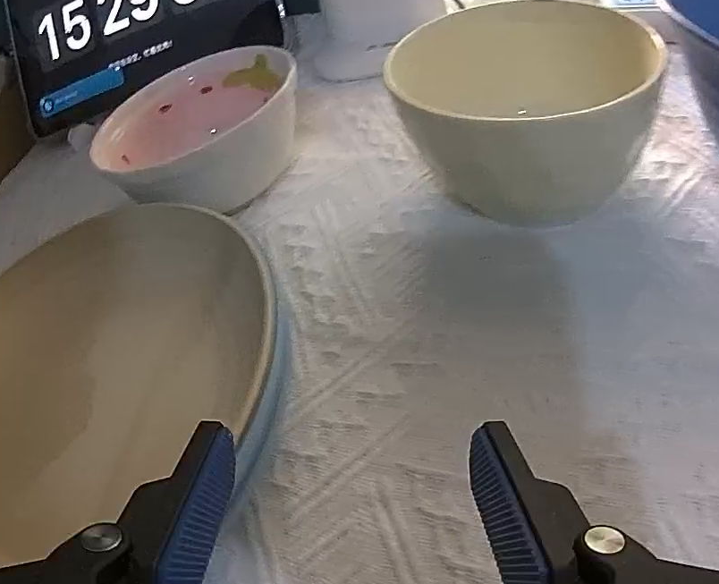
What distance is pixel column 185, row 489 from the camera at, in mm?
90 mm
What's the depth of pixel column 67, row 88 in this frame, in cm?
40.6 cm
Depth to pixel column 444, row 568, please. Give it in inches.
5.7 in
